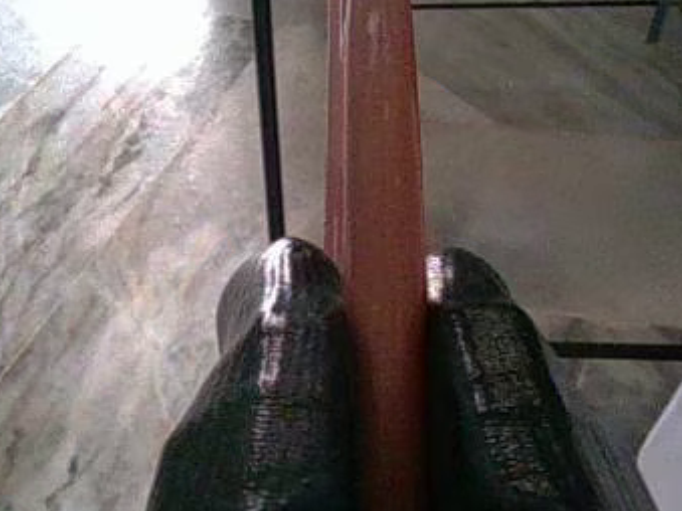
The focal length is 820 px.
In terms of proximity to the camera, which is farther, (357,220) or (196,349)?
(196,349)

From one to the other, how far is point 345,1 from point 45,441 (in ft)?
2.545

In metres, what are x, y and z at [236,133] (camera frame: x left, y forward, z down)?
(0.135, 1.051, -0.156)

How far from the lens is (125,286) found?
908 millimetres

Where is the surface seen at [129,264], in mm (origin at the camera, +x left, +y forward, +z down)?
(242, 927, 11)

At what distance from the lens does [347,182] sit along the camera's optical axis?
0.095 meters

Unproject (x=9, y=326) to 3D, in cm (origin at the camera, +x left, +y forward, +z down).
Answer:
(36.5, 88.2, 7.9)

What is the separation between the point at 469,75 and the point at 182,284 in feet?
1.561

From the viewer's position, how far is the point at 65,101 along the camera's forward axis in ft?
3.655

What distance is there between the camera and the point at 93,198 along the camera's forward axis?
39.18 inches

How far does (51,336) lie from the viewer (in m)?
0.871

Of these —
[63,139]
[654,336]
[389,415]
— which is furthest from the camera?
[63,139]

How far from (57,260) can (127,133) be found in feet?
0.705

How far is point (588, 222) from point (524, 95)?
0.726 feet

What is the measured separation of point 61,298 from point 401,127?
2.849 feet

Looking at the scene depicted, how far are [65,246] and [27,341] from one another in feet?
0.431

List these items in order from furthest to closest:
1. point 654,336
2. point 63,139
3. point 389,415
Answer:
point 63,139, point 654,336, point 389,415

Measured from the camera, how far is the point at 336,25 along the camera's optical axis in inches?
4.37

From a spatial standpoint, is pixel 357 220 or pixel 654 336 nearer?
pixel 357 220

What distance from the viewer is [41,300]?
90.3 centimetres

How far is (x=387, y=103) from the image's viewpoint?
10.0cm

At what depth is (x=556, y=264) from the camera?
88.3cm
